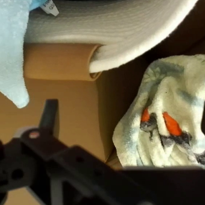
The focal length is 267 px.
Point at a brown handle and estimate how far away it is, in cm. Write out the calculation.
Pixel: (59, 61)
Edges: (62, 43), (62, 80)
Apparent size = 80 - 43 = 37 px
Real size ≈ 3.4 cm
Distance = focal length × real size / apparent size = 267 × 3.4 / 37 = 24.5 cm
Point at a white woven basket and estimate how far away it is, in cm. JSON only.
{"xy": [140, 50], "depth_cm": 19.4}
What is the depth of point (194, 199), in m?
0.08
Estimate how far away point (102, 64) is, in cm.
21.1
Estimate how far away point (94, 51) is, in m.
0.23
